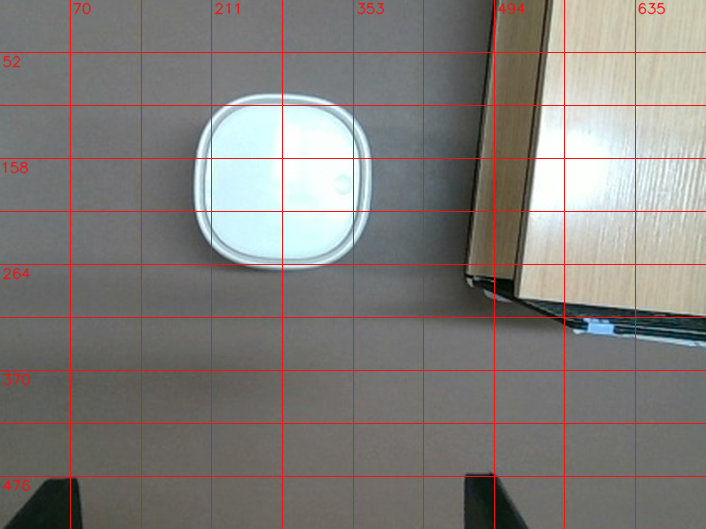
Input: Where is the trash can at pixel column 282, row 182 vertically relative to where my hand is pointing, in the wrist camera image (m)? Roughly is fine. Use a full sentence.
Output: In the wrist view, the vertical jog that puts the tool tip in line with the trash can at pixel column 282, row 182 is 0.06 meters up.
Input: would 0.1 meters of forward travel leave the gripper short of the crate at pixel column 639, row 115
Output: yep
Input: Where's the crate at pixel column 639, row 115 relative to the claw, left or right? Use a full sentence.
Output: Relative to the gripper, the crate at pixel column 639, row 115 is on the right.
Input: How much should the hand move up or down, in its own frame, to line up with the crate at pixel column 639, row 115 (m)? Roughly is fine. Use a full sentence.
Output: From the hand camera's perspective, the crate at pixel column 639, row 115 is offset from the gripper centerline by 0.11 meters up.
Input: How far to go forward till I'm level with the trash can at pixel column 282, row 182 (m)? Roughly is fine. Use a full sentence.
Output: The forward offset of the trash can at pixel column 282, row 182 from the gripper's fingertips along the tool axis is 0.34 meters.
